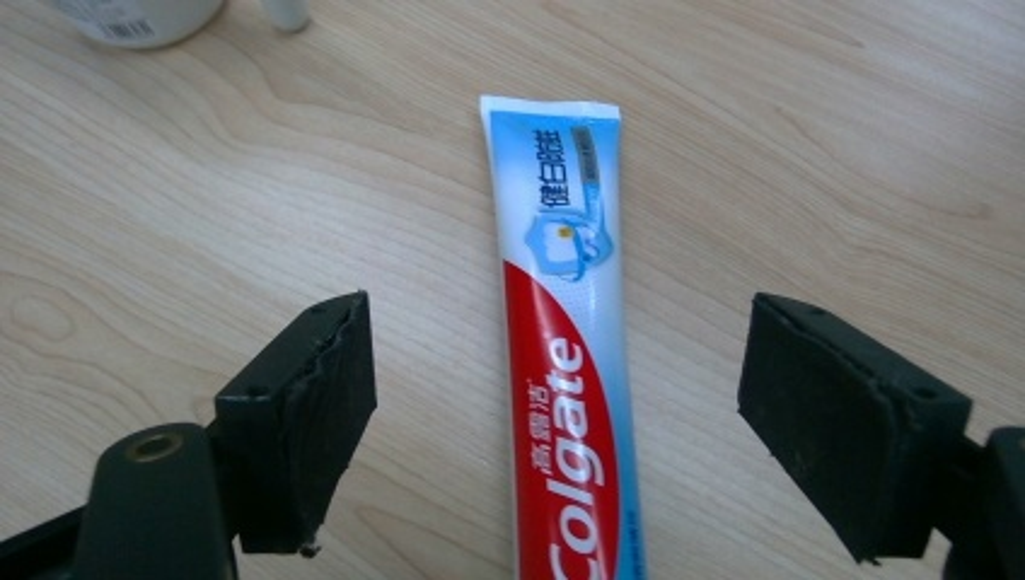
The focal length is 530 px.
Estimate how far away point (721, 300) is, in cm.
20.0
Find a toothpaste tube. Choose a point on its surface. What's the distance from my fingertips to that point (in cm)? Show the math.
Where the fingertips would meet: at (553, 320), depth: about 11.2 cm
Toothpaste tube: at (552, 138), depth: about 20.4 cm
Forward = object depth - fingertip depth = 20.4 - 11.2 = 9.2 cm
Right of the fingertips: about 0.7 cm
Down from the fingertips: about -6.5 cm
Total distance = sqrt(forward^2 + right^2 + down^2) = sqrt(9.2^2 + 0.7^2 + (-6.5)^2) = 11.3 cm
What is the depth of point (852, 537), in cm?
7.1
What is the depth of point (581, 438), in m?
0.157
